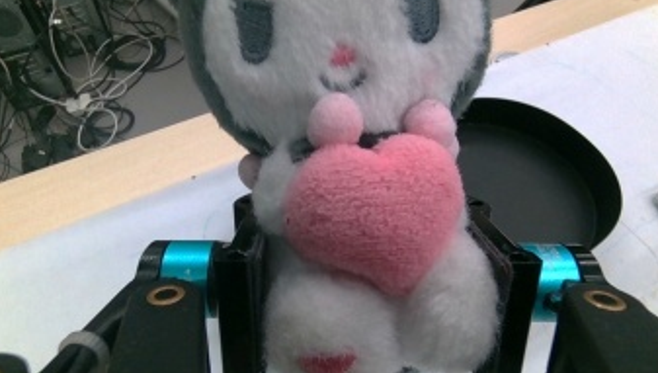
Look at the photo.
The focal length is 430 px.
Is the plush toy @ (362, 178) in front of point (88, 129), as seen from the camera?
yes
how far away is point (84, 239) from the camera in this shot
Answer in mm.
298mm
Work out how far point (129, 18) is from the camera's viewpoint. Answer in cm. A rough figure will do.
159cm
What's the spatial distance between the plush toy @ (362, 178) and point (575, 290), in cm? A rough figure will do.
5cm
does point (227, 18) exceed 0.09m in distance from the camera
no
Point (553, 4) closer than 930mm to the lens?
yes
